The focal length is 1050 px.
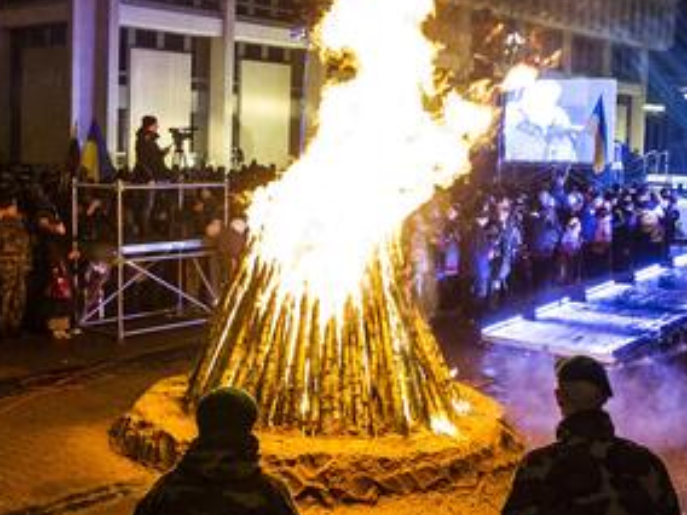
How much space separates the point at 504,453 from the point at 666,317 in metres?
7.59

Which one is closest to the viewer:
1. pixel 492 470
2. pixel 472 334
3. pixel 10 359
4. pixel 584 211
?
pixel 492 470

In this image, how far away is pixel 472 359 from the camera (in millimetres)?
14190

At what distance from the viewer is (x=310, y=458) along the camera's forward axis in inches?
328

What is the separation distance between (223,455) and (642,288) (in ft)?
48.9

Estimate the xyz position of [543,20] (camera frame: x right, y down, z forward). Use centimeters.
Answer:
(913, -1085, 4792)

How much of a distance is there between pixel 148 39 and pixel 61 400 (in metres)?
25.0

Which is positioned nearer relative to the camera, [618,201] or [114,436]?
[114,436]

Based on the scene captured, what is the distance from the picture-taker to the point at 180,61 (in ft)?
115

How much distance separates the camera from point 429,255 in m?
16.5

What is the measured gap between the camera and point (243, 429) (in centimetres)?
449

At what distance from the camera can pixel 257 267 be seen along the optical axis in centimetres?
942

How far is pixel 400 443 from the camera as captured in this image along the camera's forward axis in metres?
8.83

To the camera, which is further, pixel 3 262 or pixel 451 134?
pixel 3 262

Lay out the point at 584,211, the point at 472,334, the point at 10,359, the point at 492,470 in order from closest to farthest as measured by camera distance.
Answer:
the point at 492,470
the point at 10,359
the point at 472,334
the point at 584,211

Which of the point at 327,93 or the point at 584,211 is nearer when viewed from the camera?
the point at 327,93

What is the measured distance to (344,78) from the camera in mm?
9901

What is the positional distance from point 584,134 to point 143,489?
68.3ft

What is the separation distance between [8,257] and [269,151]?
25.2m

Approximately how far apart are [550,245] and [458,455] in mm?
11864

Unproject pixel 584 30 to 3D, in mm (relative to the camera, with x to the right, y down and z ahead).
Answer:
(11808, -11162, 51435)

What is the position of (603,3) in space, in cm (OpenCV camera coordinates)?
(1319, -1289, 5314)

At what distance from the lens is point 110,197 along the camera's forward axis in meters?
17.6
